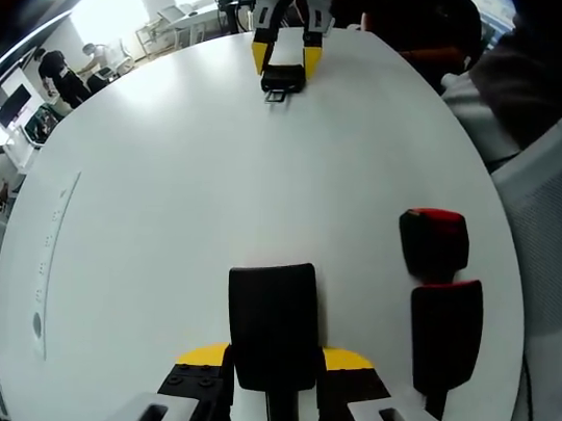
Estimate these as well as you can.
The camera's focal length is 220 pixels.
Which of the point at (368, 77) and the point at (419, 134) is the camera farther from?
point at (368, 77)
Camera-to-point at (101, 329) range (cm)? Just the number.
13.3
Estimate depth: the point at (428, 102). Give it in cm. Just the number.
23.0
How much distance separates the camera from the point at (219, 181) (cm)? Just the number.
18.8
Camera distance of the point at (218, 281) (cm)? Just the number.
14.8
